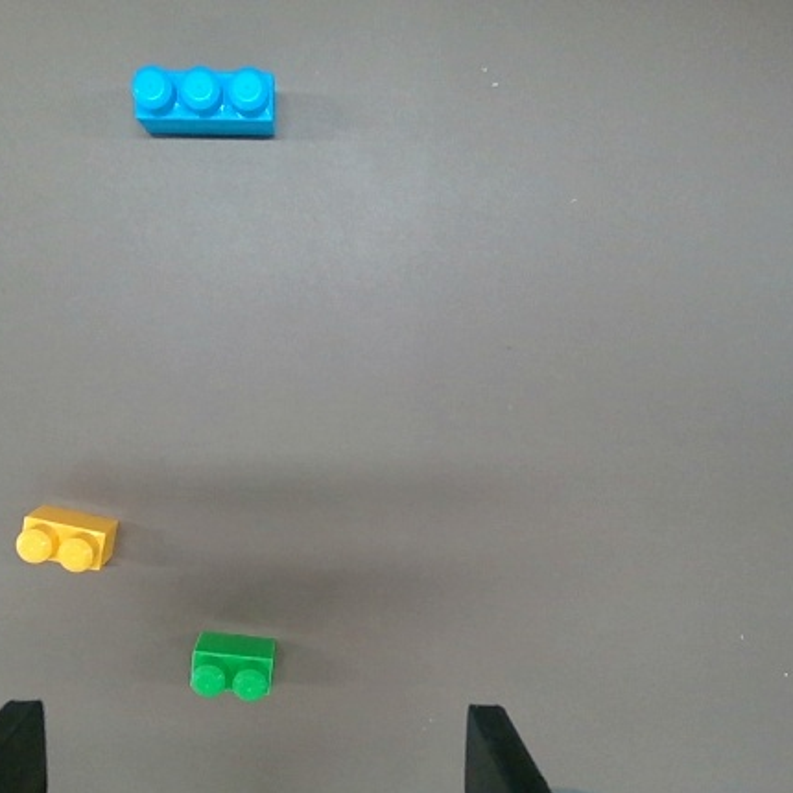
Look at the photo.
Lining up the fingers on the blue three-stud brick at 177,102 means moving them 7 cm to the left and 27 cm up.
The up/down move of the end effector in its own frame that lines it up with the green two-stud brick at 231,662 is 13 cm down.
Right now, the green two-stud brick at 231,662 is 40 cm from the gripper tips.
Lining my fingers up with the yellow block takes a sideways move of 16 cm to the left.
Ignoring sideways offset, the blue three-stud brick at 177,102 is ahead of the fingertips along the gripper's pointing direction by 33 cm.
